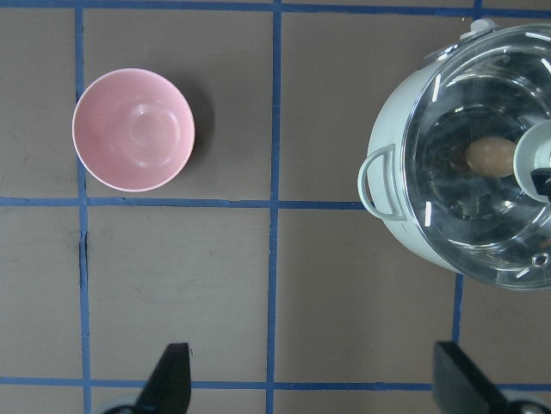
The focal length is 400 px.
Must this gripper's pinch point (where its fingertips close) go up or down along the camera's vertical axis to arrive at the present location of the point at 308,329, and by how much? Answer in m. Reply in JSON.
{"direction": "down", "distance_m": 0.100}

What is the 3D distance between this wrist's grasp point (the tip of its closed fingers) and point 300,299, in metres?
0.36

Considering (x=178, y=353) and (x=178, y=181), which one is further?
(x=178, y=181)

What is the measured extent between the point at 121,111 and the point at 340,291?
0.35m

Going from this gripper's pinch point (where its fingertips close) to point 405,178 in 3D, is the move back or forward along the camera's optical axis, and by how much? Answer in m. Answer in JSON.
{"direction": "forward", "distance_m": 0.206}

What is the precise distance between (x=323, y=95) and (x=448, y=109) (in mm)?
145

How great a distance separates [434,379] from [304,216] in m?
0.36

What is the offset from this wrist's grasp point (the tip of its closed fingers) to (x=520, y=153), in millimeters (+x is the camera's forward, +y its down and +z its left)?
(169, -103, -188)

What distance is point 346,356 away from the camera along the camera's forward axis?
519 millimetres

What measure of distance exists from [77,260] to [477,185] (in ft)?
1.62

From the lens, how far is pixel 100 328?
0.51 meters

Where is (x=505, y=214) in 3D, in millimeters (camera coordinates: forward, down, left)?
(451, 9, -257)

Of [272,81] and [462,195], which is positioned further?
[272,81]

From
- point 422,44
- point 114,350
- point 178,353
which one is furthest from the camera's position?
point 114,350

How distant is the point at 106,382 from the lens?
1.709 feet

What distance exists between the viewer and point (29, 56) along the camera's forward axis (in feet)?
1.59

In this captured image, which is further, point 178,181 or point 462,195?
point 178,181

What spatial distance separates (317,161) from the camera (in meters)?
0.50

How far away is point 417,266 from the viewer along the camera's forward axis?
20.06 inches

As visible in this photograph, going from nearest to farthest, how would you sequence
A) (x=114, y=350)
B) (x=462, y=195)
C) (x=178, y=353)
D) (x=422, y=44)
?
(x=178, y=353), (x=462, y=195), (x=422, y=44), (x=114, y=350)

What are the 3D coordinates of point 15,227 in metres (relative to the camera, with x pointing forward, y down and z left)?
(0.503, 0.027, 0.335)

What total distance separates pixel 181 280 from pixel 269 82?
0.894 feet

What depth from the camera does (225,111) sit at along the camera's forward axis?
1.613ft

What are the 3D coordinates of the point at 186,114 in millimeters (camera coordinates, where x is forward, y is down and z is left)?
(448, -103, 105)

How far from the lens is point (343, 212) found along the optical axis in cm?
50.3

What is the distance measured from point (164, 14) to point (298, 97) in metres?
0.19

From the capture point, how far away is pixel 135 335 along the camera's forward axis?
0.52 metres
